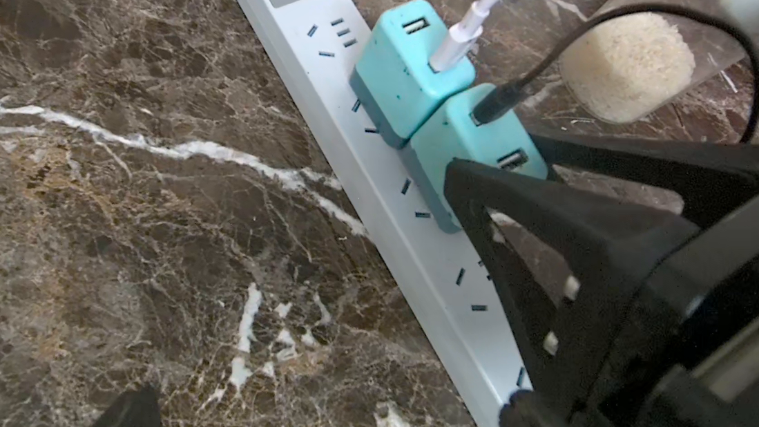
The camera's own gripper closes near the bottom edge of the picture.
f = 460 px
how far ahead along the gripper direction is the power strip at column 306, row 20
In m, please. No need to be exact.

about 0.17 m

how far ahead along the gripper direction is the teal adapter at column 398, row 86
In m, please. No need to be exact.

about 0.11 m

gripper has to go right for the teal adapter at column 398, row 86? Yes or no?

yes

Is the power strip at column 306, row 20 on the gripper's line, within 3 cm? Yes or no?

no

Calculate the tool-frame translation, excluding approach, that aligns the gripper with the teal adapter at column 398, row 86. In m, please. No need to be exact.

right by 0.03 m, then up by 0.03 m

